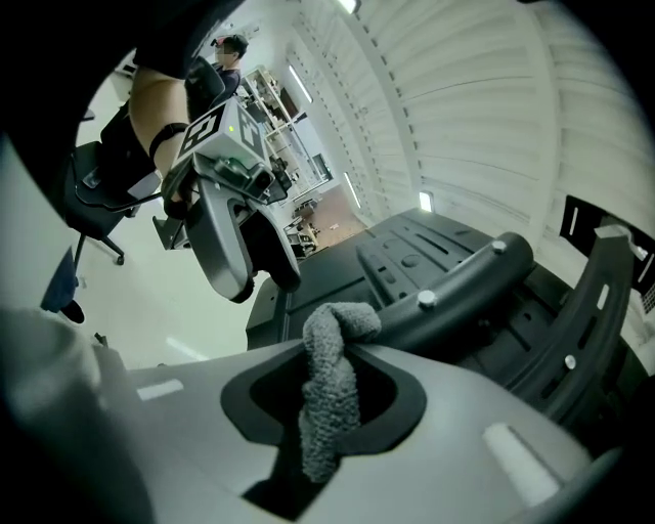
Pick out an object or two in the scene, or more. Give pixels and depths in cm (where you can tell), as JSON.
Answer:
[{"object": "pole", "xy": [462, 287], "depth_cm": 10.2}, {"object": "grey cloth", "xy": [333, 394]}, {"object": "person", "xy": [230, 46]}]

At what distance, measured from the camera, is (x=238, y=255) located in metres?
0.090

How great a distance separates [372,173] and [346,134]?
143.1 cm

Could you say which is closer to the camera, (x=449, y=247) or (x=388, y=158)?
(x=449, y=247)

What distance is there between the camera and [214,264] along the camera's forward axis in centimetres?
8.6

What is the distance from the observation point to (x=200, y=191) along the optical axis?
8.9 cm

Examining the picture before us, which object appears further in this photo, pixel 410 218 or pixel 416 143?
pixel 416 143

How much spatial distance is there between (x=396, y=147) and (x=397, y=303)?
2941 mm

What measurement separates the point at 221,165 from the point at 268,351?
154 mm

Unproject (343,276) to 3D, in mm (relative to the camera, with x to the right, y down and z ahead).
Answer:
(42, 41, 419)

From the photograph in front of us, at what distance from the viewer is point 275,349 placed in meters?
0.083

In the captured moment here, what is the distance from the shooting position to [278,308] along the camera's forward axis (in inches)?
15.70

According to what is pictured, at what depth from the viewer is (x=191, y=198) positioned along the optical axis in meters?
0.089

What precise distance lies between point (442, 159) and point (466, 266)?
2193 mm

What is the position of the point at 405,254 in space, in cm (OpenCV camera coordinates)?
(12.9, -1.2, 24.0)

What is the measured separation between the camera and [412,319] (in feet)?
0.339

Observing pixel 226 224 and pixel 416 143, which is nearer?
pixel 226 224

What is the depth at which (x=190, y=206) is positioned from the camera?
0.089 meters
